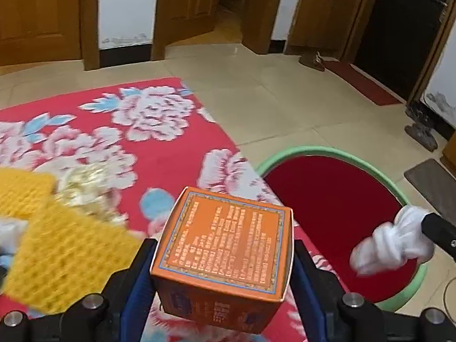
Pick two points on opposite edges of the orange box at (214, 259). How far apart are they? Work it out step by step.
True size ~ 4.7 cm
Edge pixels: (157, 247), (290, 275)
Size in the image = sqrt((290 - 157)**2 + (275 - 247)**2) = 136 px
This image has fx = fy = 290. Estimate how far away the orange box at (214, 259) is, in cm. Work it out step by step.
Depth = focal length * true size / size in the image = 290 * 4.7 / 136 = 10.0 cm
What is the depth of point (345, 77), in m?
2.214
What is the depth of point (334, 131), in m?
1.495
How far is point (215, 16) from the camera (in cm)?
238.5
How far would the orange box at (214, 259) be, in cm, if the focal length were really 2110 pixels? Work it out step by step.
Depth = focal length * true size / size in the image = 2110 * 4.7 / 136 = 72.9 cm
